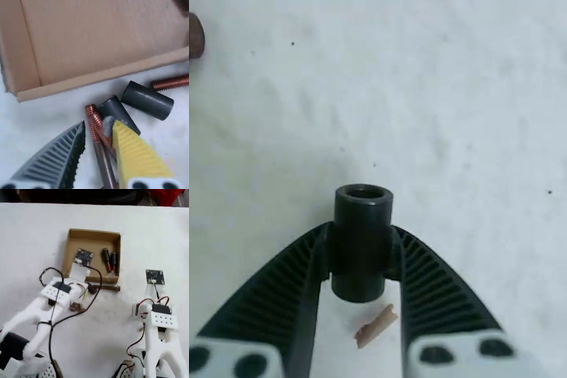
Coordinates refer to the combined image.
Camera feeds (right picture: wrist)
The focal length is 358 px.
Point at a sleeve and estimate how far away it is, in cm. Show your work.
Position in the image: (362, 211)
Edges: (355, 302), (367, 184)
Size in the image = √((367 - 355)² + (302 - 184)²) = 119 px
Actual size ≈ 4.0 cm
Distance = focal length · actual size / size in the image = 358 · 4.0 / 119 = 12.0 cm
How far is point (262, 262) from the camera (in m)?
0.140
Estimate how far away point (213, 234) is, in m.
0.139
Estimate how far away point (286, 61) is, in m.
0.130
